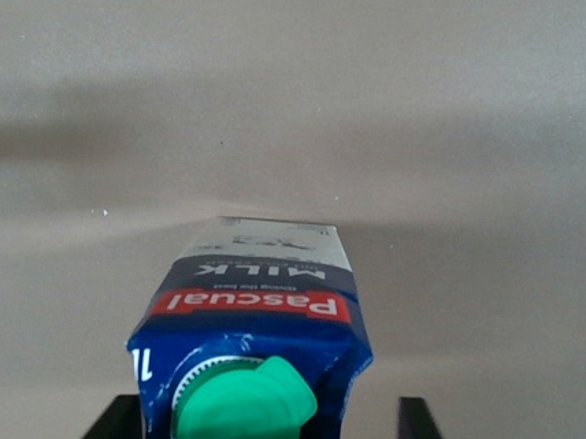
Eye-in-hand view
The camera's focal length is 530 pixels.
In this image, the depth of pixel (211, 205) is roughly 30.9 centimetres.
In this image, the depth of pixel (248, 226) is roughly 27.3 centimetres.
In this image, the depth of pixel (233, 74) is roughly 29.9 centimetres.
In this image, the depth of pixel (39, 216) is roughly 30.9 centimetres.
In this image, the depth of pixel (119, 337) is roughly 32.0 centimetres.
